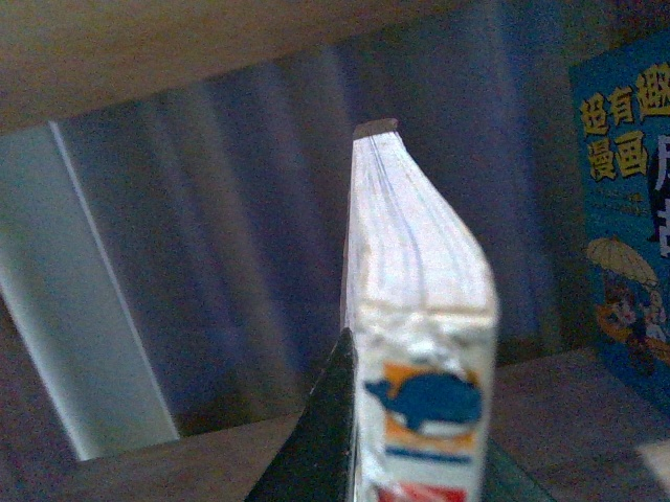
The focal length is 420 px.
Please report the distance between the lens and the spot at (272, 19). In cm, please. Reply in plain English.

The spot at (272, 19) is at a depth of 27.0 centimeters.

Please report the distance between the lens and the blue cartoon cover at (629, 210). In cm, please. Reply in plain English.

The blue cartoon cover at (629, 210) is at a depth of 27.7 centimeters.

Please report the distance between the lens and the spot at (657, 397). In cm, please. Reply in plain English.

The spot at (657, 397) is at a depth of 29.6 centimeters.

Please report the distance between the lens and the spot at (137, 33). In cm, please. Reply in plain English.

The spot at (137, 33) is at a depth of 23.5 centimeters.

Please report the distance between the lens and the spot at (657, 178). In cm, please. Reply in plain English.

The spot at (657, 178) is at a depth of 24.7 centimeters.

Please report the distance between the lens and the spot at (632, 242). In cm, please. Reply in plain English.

The spot at (632, 242) is at a depth of 28.1 centimeters.

